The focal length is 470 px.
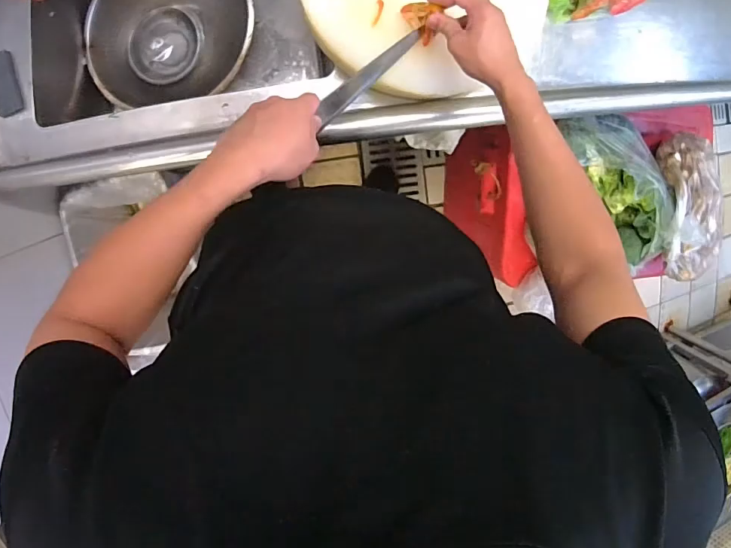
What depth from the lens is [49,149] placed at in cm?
60.0

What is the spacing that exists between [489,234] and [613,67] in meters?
0.492

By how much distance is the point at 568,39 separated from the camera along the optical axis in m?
0.651

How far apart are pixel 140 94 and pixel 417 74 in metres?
0.659

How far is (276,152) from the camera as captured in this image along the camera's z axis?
1.313ft

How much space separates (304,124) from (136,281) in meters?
0.213

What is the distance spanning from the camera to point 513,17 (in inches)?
21.99

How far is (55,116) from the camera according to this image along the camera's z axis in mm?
743

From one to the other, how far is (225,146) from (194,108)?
286 mm

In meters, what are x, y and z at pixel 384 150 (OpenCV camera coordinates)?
(0.062, -0.402, 1.482)

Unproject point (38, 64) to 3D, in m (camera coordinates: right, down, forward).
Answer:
(-0.647, -0.372, 0.674)

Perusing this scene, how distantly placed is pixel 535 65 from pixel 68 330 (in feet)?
2.322

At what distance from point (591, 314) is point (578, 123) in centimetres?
63.8

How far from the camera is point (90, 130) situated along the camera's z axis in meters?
0.602

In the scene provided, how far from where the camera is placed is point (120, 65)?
0.817 metres

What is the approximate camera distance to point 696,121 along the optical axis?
955 millimetres

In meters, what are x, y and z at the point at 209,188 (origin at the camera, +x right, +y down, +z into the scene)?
(-0.136, -0.071, 0.385)

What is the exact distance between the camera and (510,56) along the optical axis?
463 millimetres
